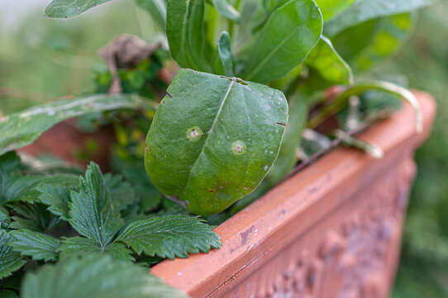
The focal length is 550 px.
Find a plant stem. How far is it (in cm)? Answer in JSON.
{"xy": [359, 91], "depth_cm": 36.8}
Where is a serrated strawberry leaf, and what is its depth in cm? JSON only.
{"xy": [169, 236], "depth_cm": 25.4}
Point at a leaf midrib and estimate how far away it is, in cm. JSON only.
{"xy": [210, 130], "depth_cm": 25.5}
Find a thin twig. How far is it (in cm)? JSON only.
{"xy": [336, 143], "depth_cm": 36.2}
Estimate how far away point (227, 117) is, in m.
0.253
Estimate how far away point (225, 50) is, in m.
0.282
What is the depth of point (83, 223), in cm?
25.9
